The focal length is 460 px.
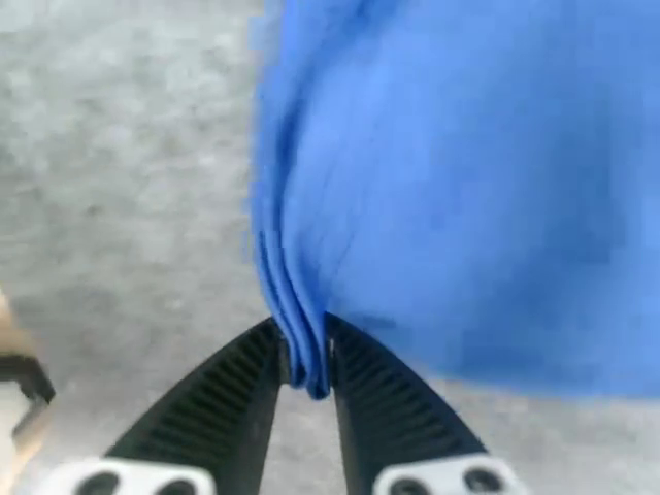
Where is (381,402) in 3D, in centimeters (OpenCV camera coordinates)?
(0.8, 3.2, 9.7)

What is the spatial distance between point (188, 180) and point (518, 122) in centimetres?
8.0

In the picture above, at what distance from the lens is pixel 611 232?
122 mm

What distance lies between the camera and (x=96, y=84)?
4.08 inches

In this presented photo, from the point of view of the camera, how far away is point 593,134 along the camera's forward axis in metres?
0.111

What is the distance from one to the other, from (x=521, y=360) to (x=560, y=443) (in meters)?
0.053

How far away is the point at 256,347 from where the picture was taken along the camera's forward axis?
11.2 cm

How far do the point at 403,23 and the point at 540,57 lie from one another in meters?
0.031

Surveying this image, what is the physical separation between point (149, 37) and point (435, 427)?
0.099m

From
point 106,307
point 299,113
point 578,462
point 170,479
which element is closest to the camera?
point 170,479

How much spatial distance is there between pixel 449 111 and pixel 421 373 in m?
0.077

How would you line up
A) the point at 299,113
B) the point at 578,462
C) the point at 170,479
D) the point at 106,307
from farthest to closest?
1. the point at 578,462
2. the point at 106,307
3. the point at 299,113
4. the point at 170,479

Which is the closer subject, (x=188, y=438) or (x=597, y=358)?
(x=188, y=438)

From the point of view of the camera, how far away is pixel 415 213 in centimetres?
11.6

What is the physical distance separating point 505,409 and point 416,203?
0.087 metres

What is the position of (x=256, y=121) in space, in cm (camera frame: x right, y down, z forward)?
(-2.0, -3.0, 10.9)

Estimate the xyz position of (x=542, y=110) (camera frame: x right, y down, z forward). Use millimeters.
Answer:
(46, -31, 107)

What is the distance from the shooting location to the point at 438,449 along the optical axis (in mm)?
84

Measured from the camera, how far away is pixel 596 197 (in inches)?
4.62

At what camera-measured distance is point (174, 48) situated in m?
0.101

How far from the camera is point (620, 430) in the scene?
16.6 cm

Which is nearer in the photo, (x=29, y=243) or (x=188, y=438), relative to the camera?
(x=188, y=438)
